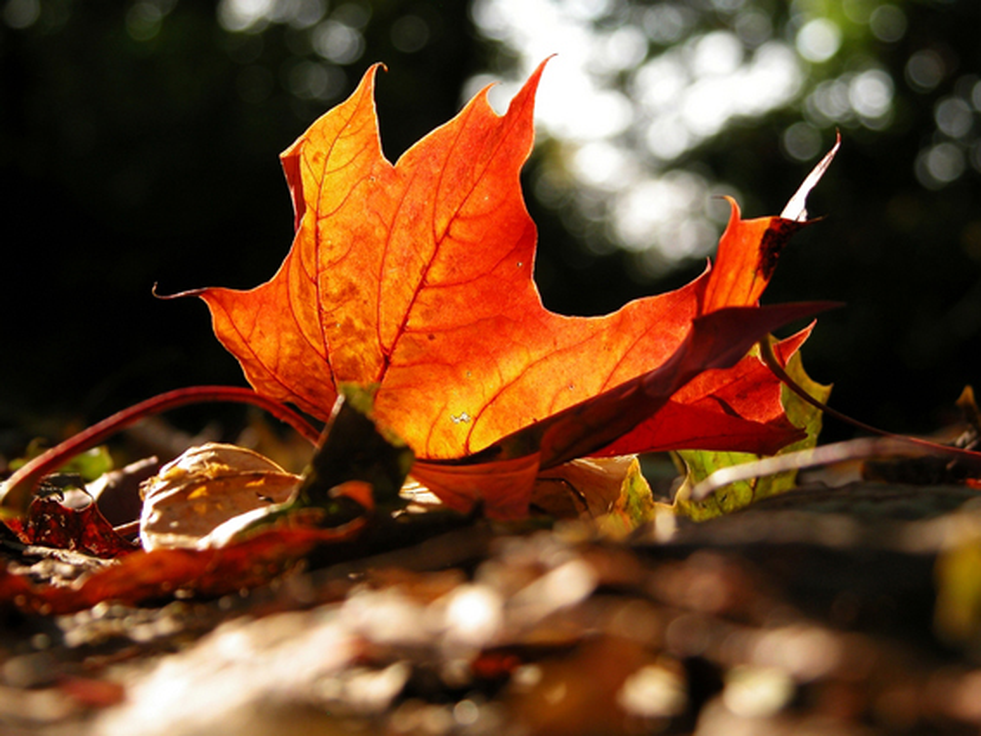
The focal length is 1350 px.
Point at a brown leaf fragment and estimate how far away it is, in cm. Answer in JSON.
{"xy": [208, 494], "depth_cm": 19.8}
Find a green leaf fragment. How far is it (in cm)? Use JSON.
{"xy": [729, 459], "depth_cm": 23.9}
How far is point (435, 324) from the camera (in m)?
0.219
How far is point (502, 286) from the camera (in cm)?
21.6
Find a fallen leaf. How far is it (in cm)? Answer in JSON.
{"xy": [483, 314], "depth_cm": 21.7}
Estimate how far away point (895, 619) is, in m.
0.145
